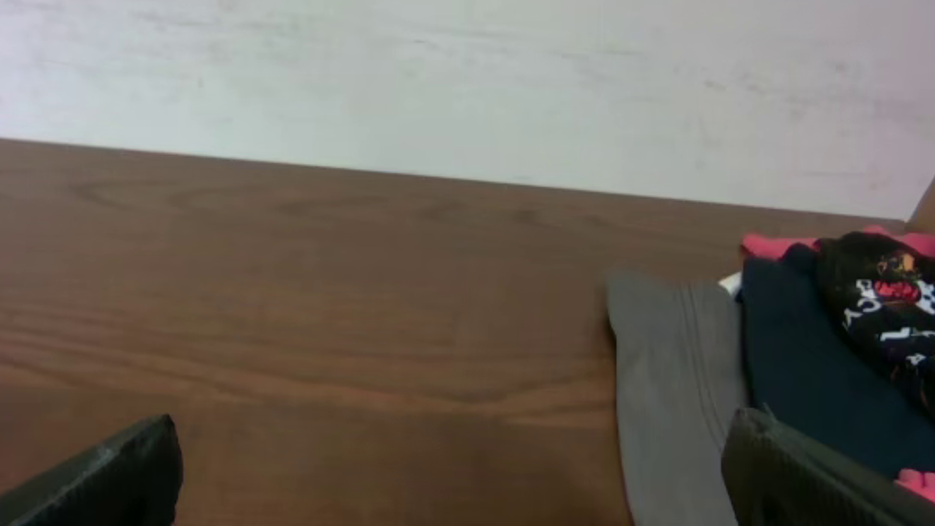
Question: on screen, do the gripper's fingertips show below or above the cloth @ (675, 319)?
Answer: Below.

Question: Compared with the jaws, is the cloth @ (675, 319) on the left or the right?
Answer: Right.

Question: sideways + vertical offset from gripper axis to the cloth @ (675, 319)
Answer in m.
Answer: 0.16 meters right and 0.13 meters down.

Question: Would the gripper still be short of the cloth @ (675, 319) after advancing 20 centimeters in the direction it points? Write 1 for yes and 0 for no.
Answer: 1

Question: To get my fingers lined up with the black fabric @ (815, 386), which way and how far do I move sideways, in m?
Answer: 0.21 meters right.

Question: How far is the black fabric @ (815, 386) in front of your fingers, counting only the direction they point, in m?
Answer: Around 0.19 meters.

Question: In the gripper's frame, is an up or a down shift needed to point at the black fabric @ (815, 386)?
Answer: Down.

